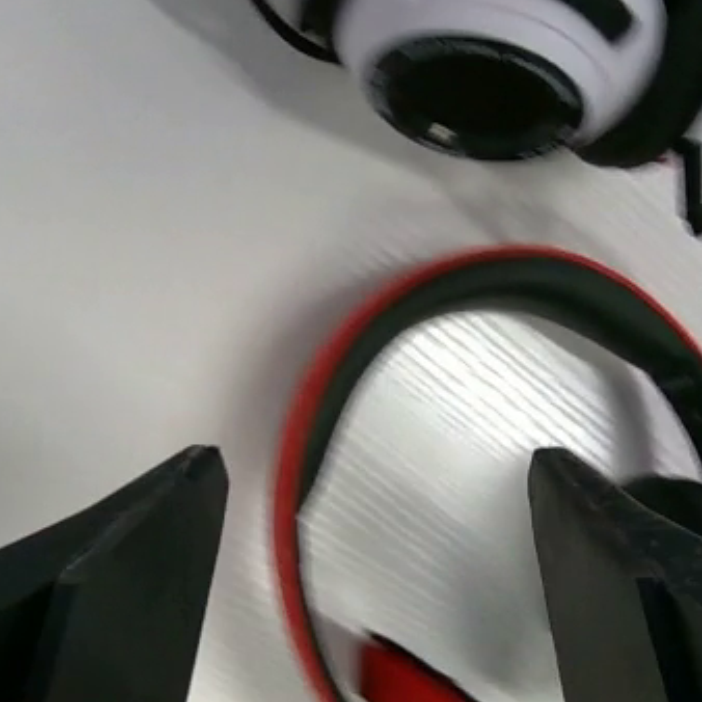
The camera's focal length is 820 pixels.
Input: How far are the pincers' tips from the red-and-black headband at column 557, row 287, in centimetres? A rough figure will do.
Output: About 15 cm.
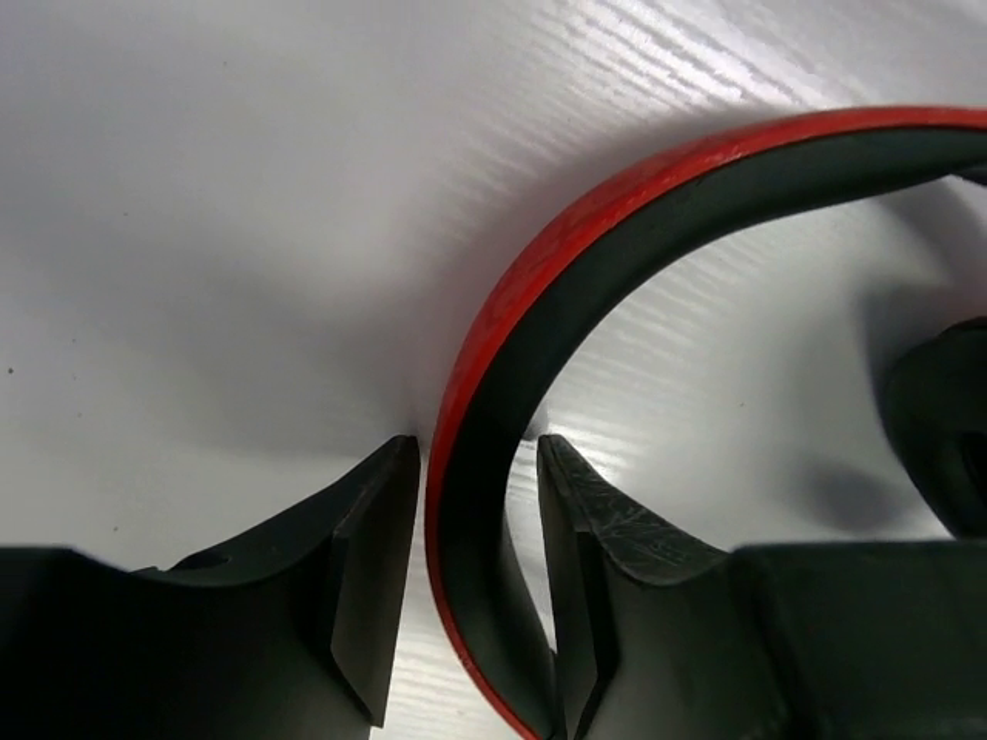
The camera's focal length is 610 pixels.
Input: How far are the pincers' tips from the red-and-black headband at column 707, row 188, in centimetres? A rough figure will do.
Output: About 8 cm.
